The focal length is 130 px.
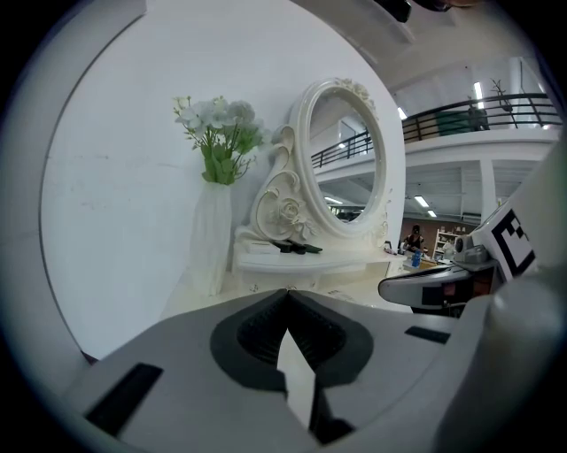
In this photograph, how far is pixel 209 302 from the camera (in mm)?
199

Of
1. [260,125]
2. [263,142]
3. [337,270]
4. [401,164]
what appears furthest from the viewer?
[401,164]

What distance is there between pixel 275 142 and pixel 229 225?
0.841 feet

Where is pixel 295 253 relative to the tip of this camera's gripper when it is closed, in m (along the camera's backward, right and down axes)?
(-0.194, 0.014, 0.012)

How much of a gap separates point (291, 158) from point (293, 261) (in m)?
0.26

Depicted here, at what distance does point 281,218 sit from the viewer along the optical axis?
0.33 metres

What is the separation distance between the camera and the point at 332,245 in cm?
43.8

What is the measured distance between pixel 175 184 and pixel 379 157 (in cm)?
81.8

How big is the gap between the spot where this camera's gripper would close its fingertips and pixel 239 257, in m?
0.13

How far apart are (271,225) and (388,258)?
45.2cm

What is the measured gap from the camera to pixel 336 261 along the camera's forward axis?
29.1 centimetres

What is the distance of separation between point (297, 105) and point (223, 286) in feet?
1.71

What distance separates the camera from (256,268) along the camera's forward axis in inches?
7.83

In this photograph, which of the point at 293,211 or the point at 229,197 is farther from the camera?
the point at 293,211

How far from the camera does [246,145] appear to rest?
8.70 inches

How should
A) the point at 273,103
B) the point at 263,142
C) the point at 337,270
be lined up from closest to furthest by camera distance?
the point at 263,142
the point at 273,103
the point at 337,270

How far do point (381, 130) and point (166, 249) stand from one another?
950mm

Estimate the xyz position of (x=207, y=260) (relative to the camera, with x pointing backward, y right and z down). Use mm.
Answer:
(-202, -131, 59)

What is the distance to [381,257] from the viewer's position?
0.41 meters

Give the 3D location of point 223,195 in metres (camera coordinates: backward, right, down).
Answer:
(-0.212, -0.105, -0.052)

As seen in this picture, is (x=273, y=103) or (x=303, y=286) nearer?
(x=303, y=286)

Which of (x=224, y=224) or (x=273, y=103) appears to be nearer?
(x=224, y=224)

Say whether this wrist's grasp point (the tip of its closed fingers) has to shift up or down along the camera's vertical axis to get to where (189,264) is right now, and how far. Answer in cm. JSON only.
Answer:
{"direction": "down", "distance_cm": 4.6}

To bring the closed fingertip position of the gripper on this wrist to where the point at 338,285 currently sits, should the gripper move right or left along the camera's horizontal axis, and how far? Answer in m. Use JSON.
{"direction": "right", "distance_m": 0.147}

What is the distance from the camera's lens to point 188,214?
0.29 m

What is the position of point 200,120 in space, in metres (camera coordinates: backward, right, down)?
(-0.122, -0.105, -0.129)

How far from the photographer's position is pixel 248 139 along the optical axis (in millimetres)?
210
